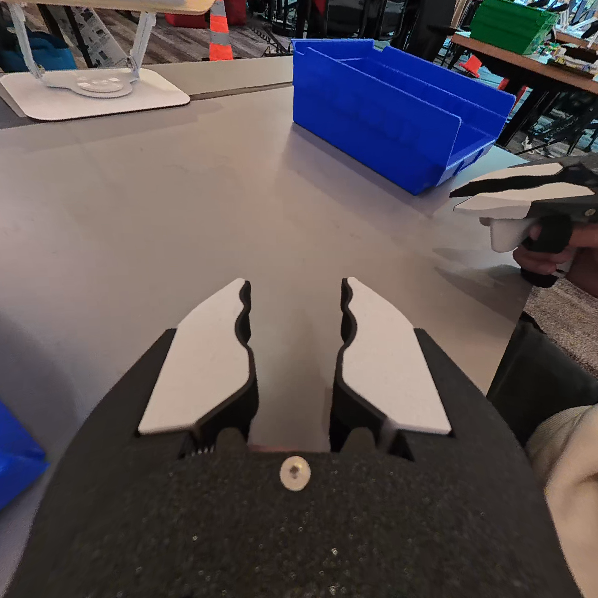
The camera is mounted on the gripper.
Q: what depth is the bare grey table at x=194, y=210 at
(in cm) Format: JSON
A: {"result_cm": 27.6}
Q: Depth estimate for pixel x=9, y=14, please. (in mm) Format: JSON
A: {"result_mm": 2444}
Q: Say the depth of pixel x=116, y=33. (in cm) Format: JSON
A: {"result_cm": 262.2}
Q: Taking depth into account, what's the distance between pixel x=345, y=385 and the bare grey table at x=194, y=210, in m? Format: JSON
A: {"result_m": 0.271}
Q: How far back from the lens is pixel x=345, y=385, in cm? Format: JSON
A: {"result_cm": 7.1}
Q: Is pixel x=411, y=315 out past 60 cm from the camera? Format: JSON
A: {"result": false}
